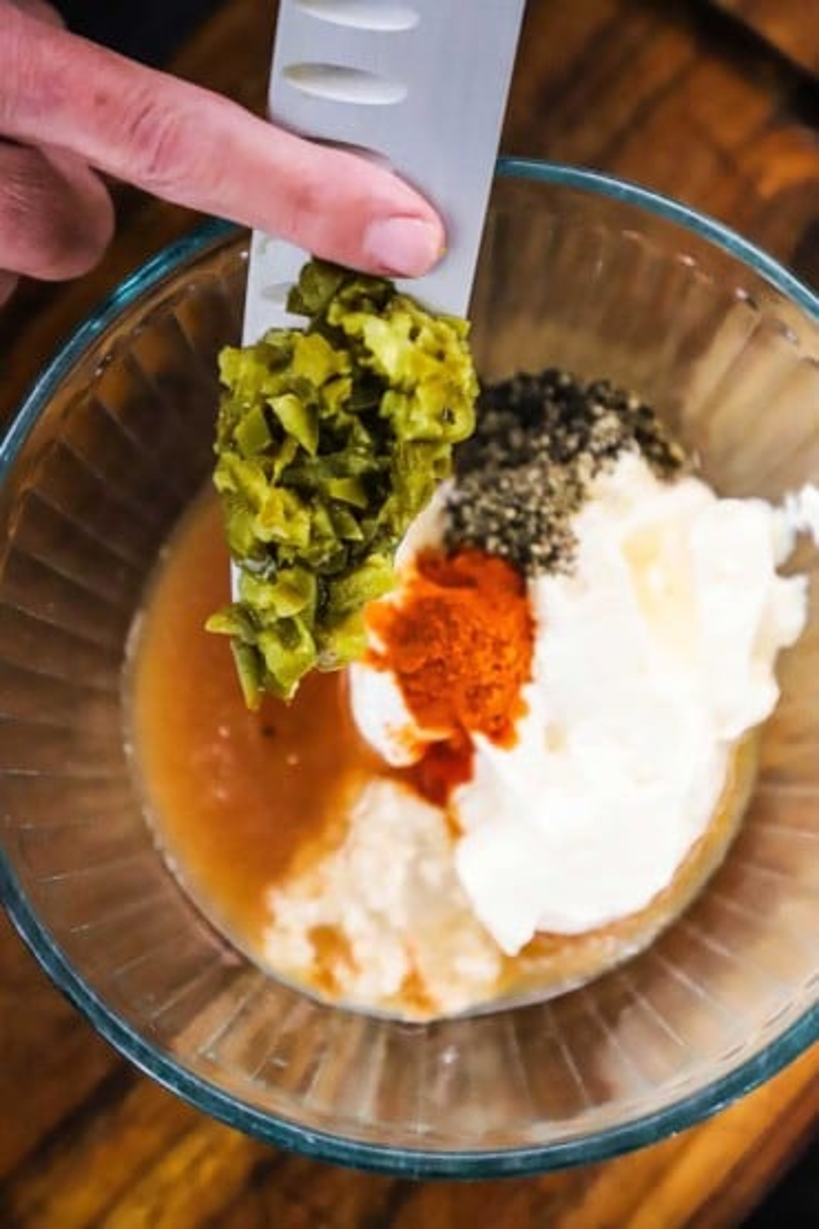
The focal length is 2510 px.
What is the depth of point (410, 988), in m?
0.530
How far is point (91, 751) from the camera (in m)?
0.547
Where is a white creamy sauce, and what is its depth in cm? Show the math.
Position in the image: (618, 707)
Edges: (490, 933), (733, 503)
Size in the image = √((733 - 490)² + (933 - 503)²) = 494 px
Real size ≈ 10.2 cm
Depth = focal length · real size / size in the image = 2510 · 10.2 / 494 = 51.8 cm
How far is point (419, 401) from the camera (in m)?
0.434
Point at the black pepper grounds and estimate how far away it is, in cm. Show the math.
Position in the image: (545, 463)
Edges: (446, 541), (631, 395)
Size in the image = √((631 - 446)² + (541 - 395)²) = 236 px
Real size ≈ 5.1 cm
Depth = focal length · real size / size in the image = 2510 · 5.1 / 236 = 54.2 cm
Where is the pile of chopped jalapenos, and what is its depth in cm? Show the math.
Position in the image: (328, 466)
Edges: (257, 705), (381, 280)
Size in the image = √((381 - 257)² + (705 - 280)²) = 443 px
Real size ≈ 7.8 cm
Depth = focal length · real size / size in the image = 2510 · 7.8 / 443 = 44.2 cm
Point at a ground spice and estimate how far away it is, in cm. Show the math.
Position in the image: (457, 654)
Edges: (441, 800), (459, 552)
Size in the image = √((459 - 441)² + (800 - 552)²) = 249 px
Real size ≈ 5.1 cm
Depth = focal length · real size / size in the image = 2510 · 5.1 / 249 = 51.4 cm
